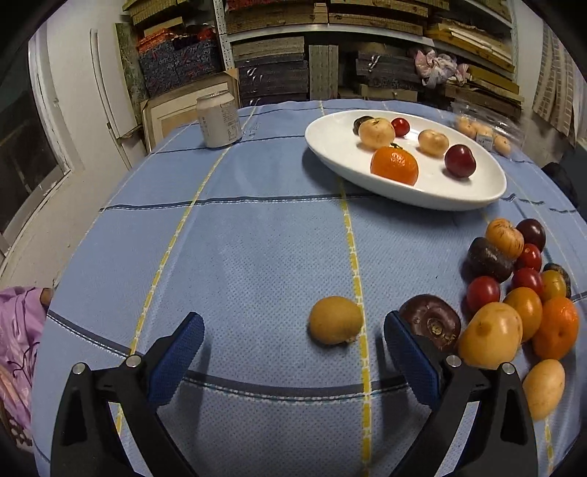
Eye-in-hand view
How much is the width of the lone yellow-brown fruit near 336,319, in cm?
Something like 3.0 cm.
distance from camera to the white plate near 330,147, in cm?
It's 25.6 cm away.
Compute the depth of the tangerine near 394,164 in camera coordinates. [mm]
I'd estimate 170 mm.
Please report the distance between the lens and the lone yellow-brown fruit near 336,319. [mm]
Roughly 109 mm from the viewpoint.
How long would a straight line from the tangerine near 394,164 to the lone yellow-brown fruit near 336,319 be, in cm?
My estimate is 14.0 cm.
